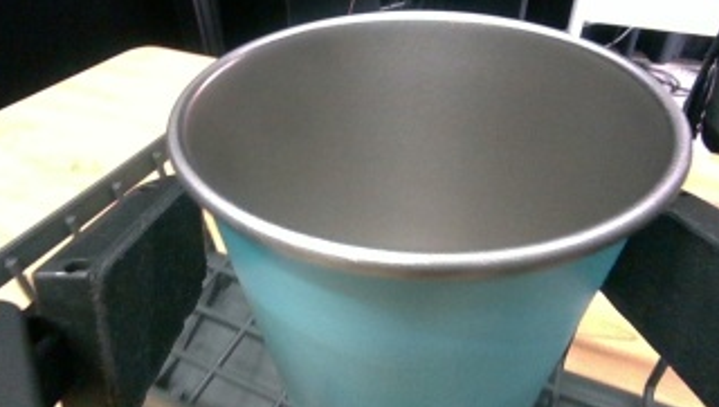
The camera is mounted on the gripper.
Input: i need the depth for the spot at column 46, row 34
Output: Approx. 41.2 inches.
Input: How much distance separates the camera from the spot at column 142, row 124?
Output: Approx. 15.8 inches.
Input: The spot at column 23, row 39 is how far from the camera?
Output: Approx. 39.6 inches.
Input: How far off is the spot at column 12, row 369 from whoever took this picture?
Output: Approx. 2.1 inches.
